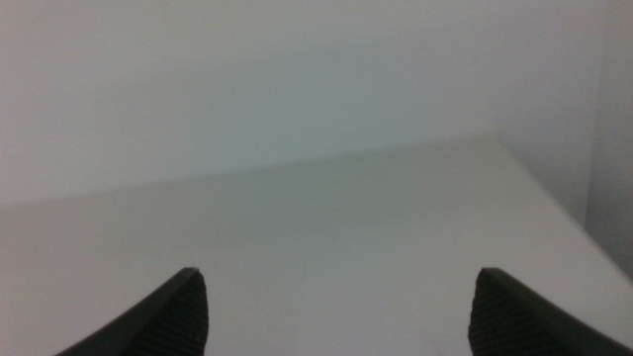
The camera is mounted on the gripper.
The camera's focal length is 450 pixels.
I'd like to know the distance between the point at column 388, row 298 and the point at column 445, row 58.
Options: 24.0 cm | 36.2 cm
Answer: 36.2 cm
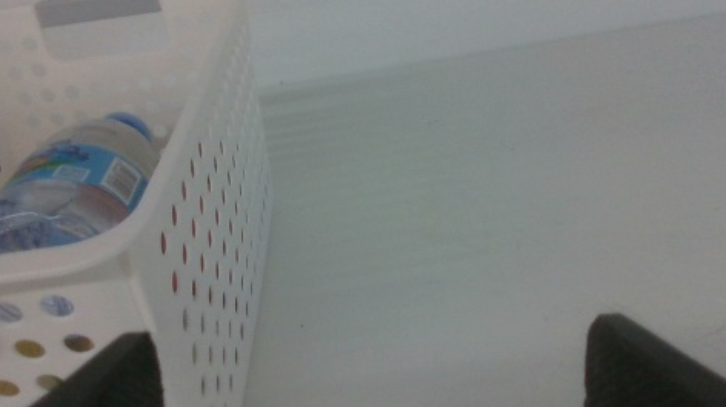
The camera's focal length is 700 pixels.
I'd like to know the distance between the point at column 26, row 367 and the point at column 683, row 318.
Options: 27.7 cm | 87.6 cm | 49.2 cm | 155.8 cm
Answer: 27.7 cm
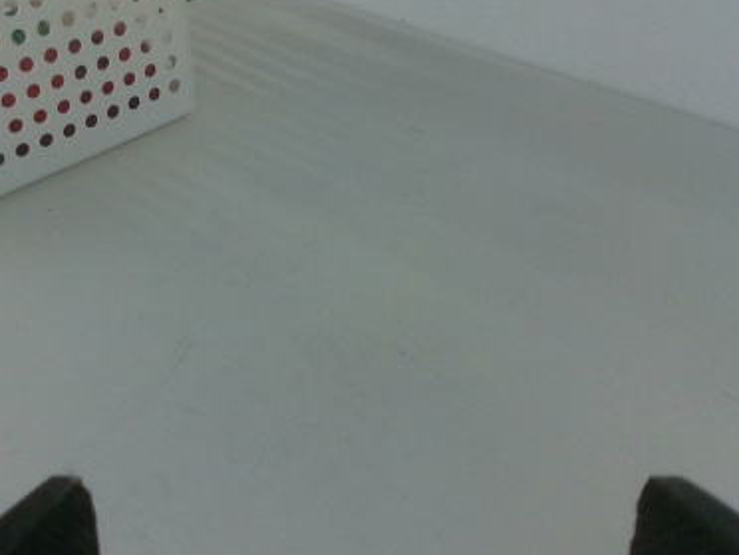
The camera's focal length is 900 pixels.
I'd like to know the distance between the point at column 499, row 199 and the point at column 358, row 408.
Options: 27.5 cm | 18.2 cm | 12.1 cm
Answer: 18.2 cm
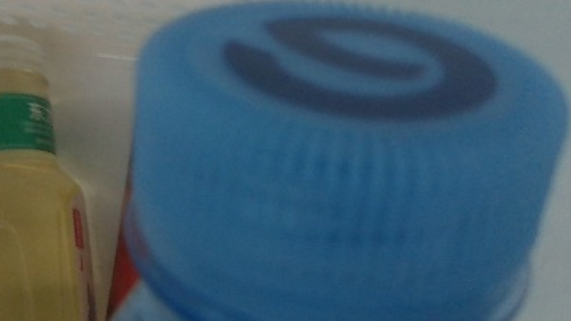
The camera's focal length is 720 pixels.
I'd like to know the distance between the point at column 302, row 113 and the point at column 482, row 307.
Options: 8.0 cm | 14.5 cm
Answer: 14.5 cm
